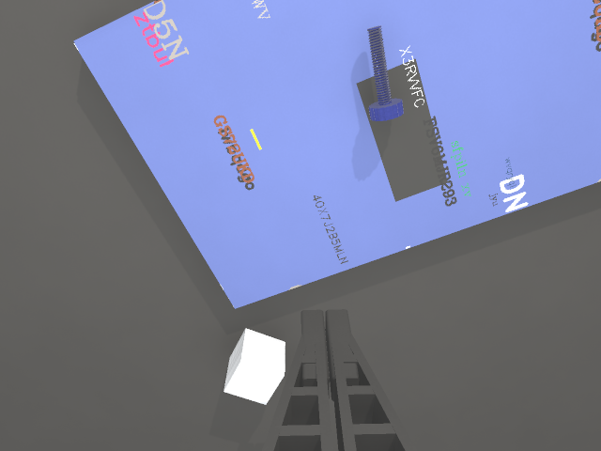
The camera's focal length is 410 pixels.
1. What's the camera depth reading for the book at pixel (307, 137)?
192 mm.
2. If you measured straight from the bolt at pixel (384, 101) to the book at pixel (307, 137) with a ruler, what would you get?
38 mm.
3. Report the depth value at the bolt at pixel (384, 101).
176 mm.
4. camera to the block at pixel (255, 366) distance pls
236 mm.
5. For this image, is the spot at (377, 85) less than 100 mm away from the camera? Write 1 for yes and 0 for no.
0
